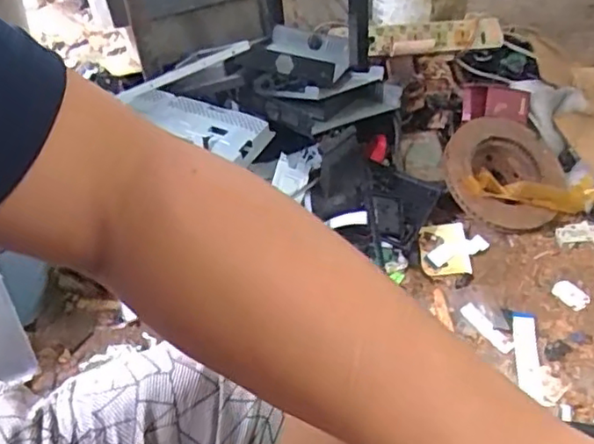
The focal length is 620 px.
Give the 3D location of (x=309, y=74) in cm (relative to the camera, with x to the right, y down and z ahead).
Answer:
(2.6, -29.6, 123.9)

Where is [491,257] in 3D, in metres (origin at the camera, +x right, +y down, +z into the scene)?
(0.365, 0.067, 1.148)

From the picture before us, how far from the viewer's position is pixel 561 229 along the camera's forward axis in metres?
1.177

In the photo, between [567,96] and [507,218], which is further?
[567,96]

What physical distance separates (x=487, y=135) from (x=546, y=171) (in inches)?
6.39

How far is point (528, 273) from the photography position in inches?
44.46

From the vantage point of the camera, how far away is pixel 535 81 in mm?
1326

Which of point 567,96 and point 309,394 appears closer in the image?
point 309,394

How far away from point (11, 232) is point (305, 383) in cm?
12.5

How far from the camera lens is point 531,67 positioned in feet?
4.549

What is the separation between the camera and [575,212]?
119.6 centimetres

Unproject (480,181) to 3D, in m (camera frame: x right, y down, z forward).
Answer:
(0.350, -0.078, 1.174)

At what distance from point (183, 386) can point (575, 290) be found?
2.911 ft

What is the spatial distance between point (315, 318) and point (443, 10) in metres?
1.612

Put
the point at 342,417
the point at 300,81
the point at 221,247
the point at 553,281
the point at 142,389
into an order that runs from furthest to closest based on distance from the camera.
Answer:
the point at 300,81 → the point at 553,281 → the point at 142,389 → the point at 221,247 → the point at 342,417

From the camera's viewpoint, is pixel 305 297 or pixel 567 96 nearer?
pixel 305 297

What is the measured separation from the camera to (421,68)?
1.433 meters

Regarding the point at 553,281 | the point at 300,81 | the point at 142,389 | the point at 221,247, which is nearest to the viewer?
the point at 221,247

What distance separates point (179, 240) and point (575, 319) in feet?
3.242

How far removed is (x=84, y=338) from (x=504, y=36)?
1125 millimetres

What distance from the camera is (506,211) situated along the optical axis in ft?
3.805

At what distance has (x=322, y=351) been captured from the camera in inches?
8.83

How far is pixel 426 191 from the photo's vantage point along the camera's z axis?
119.8 cm
